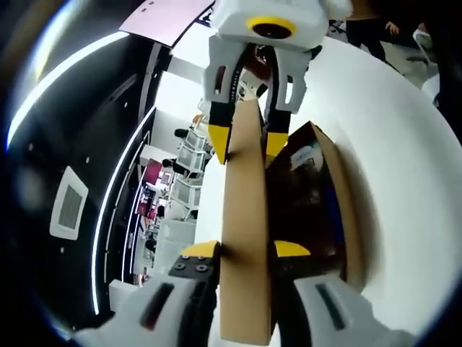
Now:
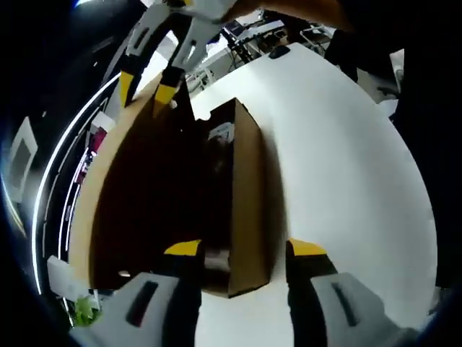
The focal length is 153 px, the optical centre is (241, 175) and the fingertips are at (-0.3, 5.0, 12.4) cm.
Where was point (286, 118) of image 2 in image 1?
[355, 126]
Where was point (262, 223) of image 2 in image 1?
[357, 235]
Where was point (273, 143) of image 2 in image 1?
[351, 155]
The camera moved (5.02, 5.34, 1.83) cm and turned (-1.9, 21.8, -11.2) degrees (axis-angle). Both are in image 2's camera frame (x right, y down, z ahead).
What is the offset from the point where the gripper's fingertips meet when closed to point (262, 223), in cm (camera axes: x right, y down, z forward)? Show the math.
Match in image 1: (357, 235)
Lens distortion: too large to triangulate
Estimated depth ≈ 20.0 cm
Right of the camera ≈ 2.9 cm
Down from the camera ≈ 6.5 cm
From the fingertips = (right, down, depth) - fingertips = (2.9, 6.5, 20.0) - (-0.3, 5.0, 12.4) = (3.2, 1.5, 7.6) cm
Between the fingers? no
